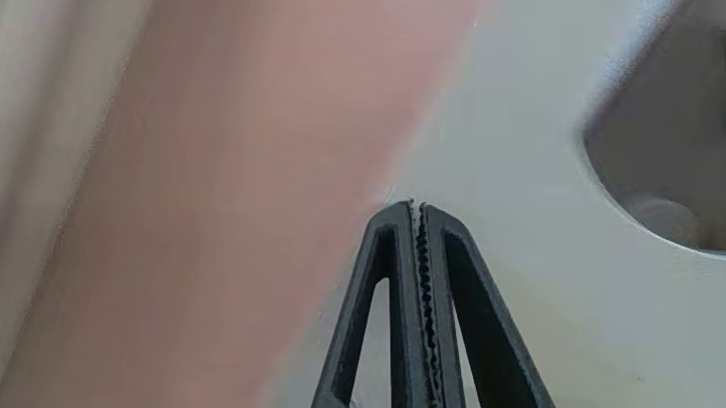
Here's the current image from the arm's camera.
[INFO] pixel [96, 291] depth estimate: 0.490 m.
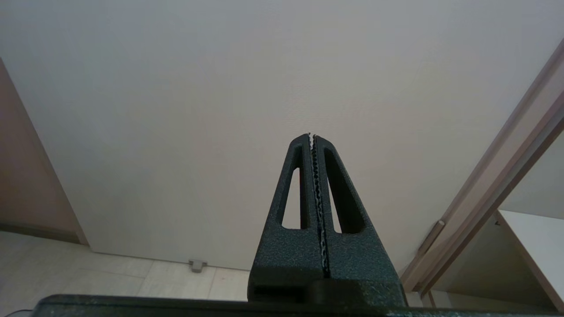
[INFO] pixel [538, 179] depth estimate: 0.540 m.
